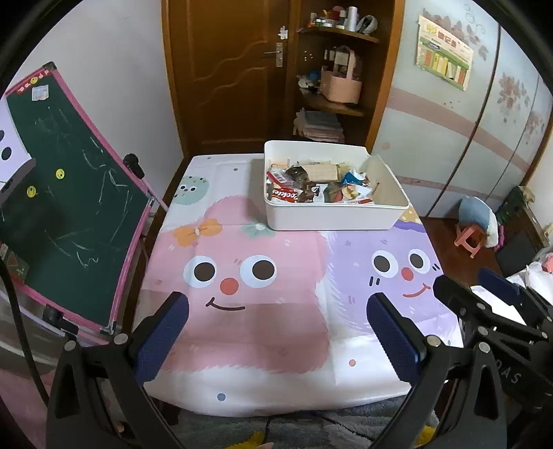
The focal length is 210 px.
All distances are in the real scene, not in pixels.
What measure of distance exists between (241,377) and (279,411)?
0.08m

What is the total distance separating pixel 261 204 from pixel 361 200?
22.8cm

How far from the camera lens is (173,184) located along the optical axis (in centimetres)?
148.0

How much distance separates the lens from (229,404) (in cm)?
24.0

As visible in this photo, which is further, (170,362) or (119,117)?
(119,117)

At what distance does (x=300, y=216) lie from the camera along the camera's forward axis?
0.41m

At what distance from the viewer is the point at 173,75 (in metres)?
1.09

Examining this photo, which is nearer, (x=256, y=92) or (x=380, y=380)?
(x=380, y=380)

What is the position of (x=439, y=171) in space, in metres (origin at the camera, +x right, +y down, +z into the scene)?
(1.106, -0.425, 1.067)

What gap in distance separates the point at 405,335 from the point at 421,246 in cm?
47.9

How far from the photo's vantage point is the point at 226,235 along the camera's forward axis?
438 mm

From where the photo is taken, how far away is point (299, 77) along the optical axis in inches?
45.57

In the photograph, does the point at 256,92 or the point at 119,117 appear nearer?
the point at 119,117

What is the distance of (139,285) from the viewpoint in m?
1.02

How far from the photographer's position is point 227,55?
40.66 inches

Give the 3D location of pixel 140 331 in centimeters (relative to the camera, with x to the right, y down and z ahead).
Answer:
(-5.6, 4.1, 6.9)

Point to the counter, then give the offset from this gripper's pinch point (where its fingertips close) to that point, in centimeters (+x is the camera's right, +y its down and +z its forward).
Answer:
(262, 331), offset (-2.0, 12.4, 19.0)

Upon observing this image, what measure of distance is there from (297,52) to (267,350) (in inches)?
62.44
